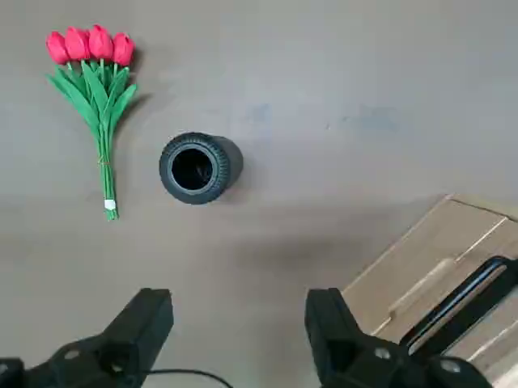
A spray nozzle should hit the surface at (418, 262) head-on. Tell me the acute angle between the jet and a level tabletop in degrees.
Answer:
0
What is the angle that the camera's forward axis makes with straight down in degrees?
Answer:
9
